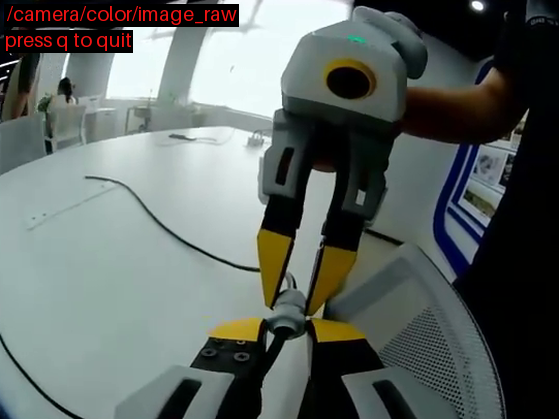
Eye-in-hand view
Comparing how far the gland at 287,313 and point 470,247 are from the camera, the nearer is the gland at 287,313.
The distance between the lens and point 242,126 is 260.4cm.
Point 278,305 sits 12.1cm from the camera.
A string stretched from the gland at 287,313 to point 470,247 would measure 190.0cm.
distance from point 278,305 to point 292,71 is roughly 13.5cm
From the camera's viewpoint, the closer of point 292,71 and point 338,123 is point 292,71.
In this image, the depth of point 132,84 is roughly 282.7cm.
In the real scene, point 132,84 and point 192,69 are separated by 151.2cm, point to point.
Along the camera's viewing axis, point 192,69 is 247.7cm out.
